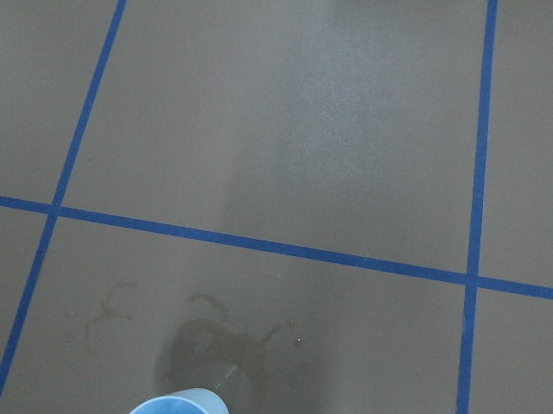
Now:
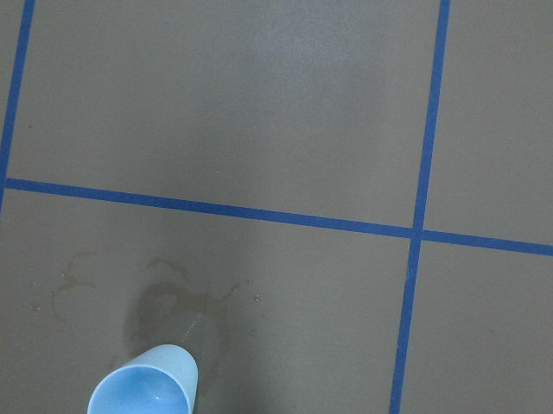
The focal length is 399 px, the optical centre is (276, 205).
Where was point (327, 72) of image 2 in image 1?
[374, 117]
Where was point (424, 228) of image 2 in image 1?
[480, 274]
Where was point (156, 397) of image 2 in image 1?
out of view
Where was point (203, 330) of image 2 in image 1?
[238, 375]
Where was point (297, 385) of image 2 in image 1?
out of view
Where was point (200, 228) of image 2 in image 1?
[242, 263]
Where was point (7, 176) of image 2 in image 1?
[61, 205]
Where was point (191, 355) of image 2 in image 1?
[224, 403]
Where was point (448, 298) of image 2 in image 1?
[512, 355]
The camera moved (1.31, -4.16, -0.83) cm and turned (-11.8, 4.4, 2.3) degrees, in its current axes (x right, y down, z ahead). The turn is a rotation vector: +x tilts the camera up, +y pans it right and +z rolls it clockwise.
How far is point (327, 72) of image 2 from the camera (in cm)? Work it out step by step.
In image 1: (374, 117)
Lens distortion: small
With the camera's turn undone = (374, 117) rotated by (11.8, -4.4, -2.3) degrees = (342, 24)
Shift in y = 24 − 72 = -48 px
Pixels from centre = 24 − 205 = -181 px
Depth = (focal length × move down − pixels from centre × move ahead) / shift = (399 × (-4.16) − (-181) × (-0.83)) / (-48) = (-1659.84 − 150.23) / (-48) = -1810.07 / (-48) = 37.7 cm
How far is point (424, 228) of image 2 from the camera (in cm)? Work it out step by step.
In image 1: (480, 274)
Lens distortion: small
With the camera's turn undone = (480, 274) rotated by (11.8, -4.4, -2.3) degrees = (441, 183)
Shift in y = 183 − 228 = -45 px
Pixels from centre = 183 − 205 = -22 px
Depth = (focal length × move down − pixels from centre × move ahead) / shift = (399 × (-4.16) − (-22) × (-0.83)) / (-45) = (-1659.84 − 18.26) / (-45) = -1678.1 / (-45) = 37.3 cm
